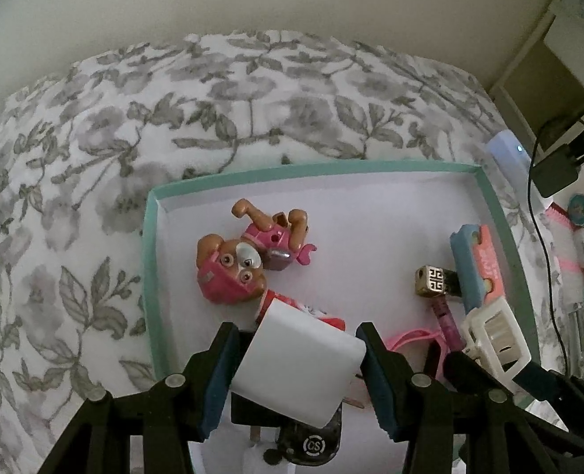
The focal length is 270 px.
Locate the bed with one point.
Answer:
(52, 229)

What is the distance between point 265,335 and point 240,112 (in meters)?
0.209

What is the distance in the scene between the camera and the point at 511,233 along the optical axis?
0.191 m

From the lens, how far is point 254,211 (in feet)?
0.542

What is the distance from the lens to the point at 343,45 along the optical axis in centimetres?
31.3

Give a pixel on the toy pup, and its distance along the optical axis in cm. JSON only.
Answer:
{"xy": [247, 256], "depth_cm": 15.1}

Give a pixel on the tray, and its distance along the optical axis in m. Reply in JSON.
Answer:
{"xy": [149, 264], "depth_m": 0.153}

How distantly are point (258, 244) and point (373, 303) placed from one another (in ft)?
0.292

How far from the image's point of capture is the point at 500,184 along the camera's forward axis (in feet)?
0.834

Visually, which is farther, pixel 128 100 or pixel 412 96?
pixel 412 96

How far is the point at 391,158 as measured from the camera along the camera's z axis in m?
0.239

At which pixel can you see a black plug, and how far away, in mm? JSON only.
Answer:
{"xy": [309, 442], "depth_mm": 107}

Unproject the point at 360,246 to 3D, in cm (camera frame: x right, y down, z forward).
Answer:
(5.0, 0.7, 19.6)

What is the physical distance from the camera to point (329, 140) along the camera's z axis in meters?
0.231

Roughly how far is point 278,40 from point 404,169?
25.5 cm

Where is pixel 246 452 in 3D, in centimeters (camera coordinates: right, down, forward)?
(-2.9, 13.5, 13.1)

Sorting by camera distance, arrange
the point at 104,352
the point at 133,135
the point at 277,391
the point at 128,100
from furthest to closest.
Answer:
the point at 128,100 > the point at 133,135 > the point at 104,352 > the point at 277,391

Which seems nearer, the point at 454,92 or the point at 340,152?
the point at 340,152

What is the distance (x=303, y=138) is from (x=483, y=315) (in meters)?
0.194

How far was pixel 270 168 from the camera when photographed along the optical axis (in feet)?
0.595

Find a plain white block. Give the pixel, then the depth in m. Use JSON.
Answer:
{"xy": [300, 374], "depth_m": 0.091}

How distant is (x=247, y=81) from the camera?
256 mm
